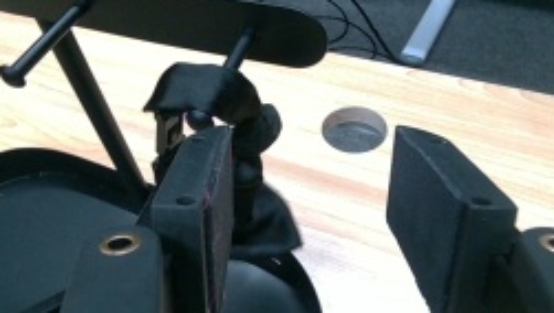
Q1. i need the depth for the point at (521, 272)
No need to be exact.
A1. 66 mm, roughly.

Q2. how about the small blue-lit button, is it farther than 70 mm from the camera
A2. This photo doesn't show any small blue-lit button.

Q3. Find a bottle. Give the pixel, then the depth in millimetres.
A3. I don't see any bottle in this image.

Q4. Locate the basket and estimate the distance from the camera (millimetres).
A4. This photo doesn't show any basket.

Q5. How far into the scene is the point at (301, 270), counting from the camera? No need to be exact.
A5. Somewhere near 262 mm.

